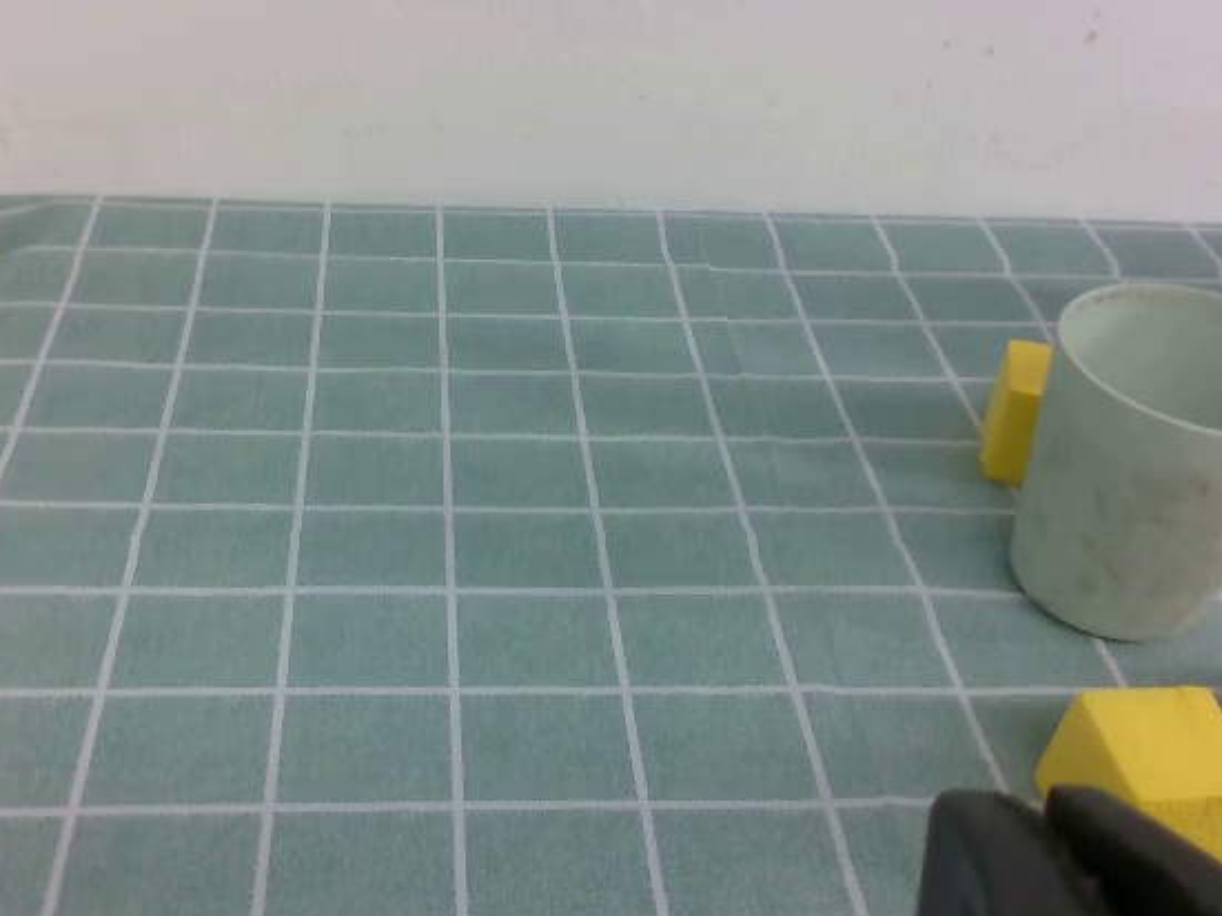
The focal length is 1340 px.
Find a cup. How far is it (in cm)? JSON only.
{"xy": [1118, 531], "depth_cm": 38.2}
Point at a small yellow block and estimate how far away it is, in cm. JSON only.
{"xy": [1010, 422], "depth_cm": 46.1}
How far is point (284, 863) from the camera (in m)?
0.34
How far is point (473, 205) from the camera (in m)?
0.62
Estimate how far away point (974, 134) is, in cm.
61.4
